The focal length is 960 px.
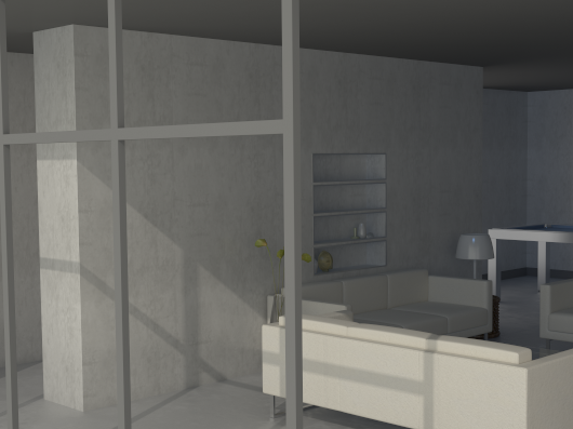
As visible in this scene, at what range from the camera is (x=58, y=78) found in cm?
622

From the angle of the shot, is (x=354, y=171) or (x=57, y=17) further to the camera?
(x=354, y=171)

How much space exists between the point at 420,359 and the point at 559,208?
8.22 m

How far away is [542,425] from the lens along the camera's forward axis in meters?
4.84

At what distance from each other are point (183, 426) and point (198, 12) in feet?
8.21

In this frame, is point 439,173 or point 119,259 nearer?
point 119,259

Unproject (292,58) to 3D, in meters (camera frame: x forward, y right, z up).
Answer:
(3.27, 0.02, 0.53)

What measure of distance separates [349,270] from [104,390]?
2.55 meters

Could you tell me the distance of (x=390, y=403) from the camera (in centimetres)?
533

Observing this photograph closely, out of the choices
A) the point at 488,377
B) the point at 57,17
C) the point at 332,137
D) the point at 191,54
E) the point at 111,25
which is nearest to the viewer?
the point at 111,25

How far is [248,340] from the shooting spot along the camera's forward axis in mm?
7251

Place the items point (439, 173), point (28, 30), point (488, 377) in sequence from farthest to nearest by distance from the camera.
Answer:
point (439, 173) > point (28, 30) > point (488, 377)

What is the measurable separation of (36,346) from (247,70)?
285 cm

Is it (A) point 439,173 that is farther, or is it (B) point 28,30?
(A) point 439,173

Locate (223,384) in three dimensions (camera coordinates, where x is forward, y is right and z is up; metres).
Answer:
(6.96, -0.46, -1.24)

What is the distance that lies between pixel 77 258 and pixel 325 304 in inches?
72.1

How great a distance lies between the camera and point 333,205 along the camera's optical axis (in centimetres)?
821

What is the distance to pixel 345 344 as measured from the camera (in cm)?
554

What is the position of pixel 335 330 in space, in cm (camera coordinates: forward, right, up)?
(568, 29, -69)

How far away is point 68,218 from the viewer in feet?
20.4

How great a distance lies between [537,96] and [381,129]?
5386mm

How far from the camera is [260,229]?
731 cm

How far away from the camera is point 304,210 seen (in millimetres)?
7644
